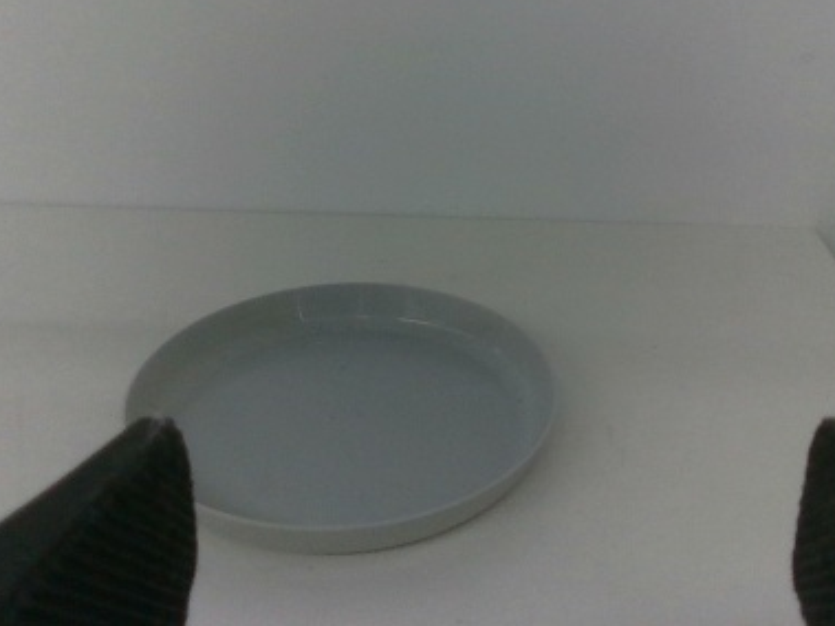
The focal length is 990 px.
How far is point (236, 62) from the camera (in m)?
0.620
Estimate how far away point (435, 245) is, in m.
0.621
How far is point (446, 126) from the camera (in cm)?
63.2
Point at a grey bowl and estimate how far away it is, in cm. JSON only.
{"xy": [340, 411], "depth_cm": 45.1}
